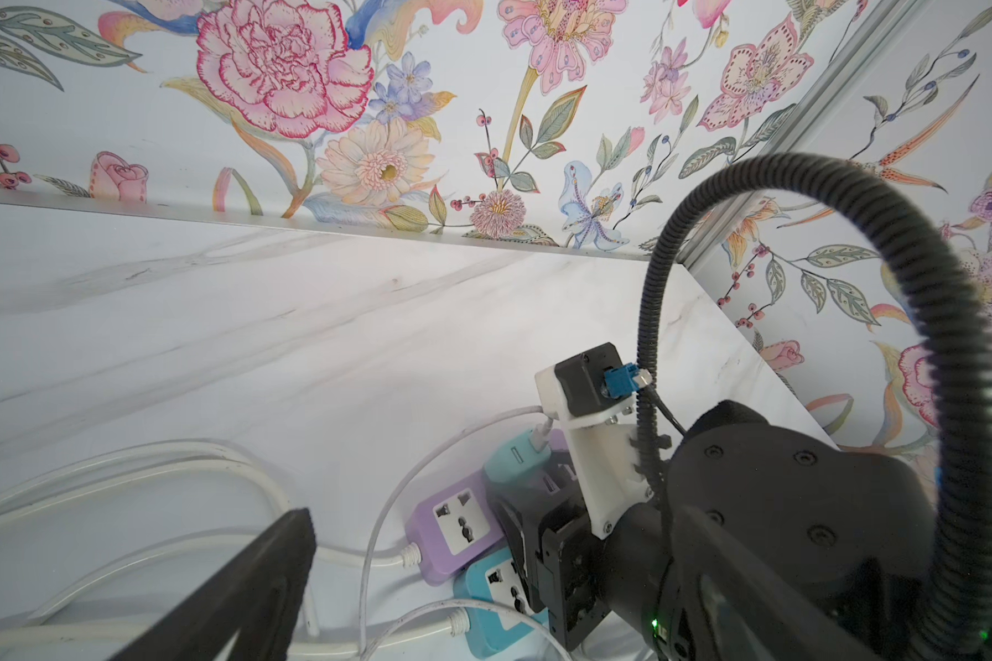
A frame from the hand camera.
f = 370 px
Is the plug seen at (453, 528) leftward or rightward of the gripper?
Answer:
It's left for the plug seen at (453, 528).
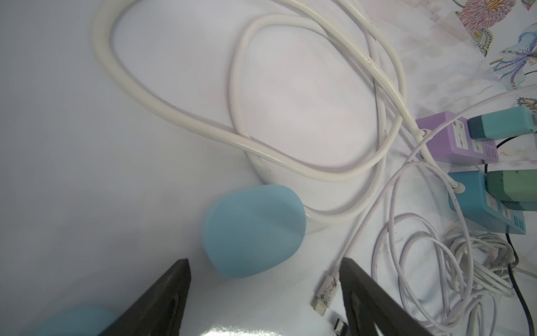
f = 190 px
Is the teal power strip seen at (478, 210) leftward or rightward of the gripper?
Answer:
It's right for the teal power strip seen at (478, 210).
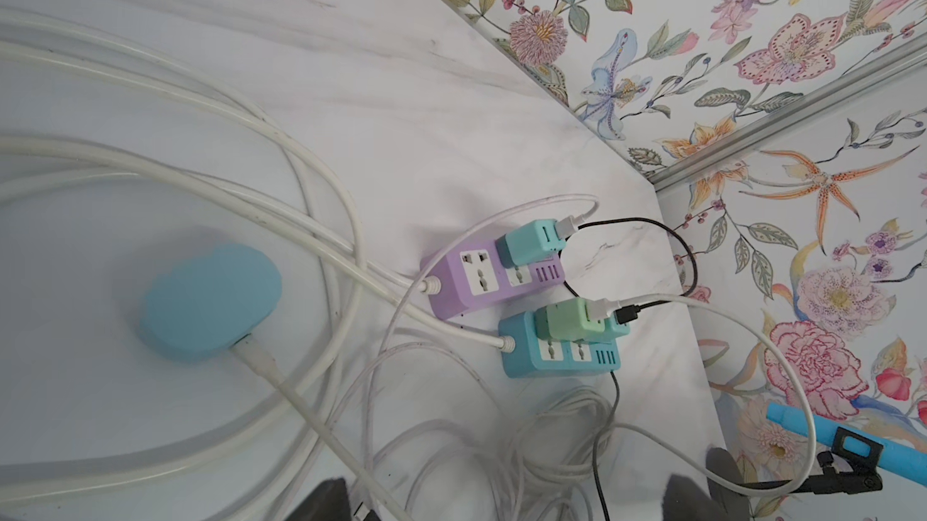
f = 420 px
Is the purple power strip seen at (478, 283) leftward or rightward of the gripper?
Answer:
It's left for the purple power strip seen at (478, 283).
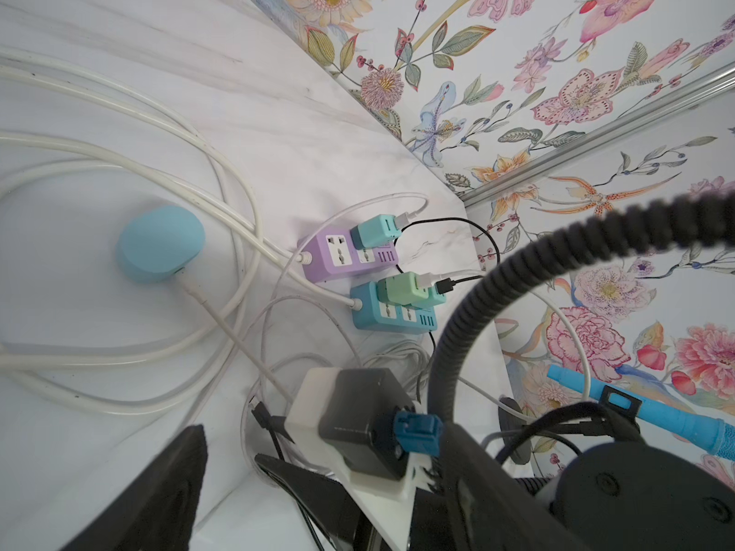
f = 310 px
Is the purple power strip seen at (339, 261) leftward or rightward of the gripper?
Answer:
It's right for the purple power strip seen at (339, 261).
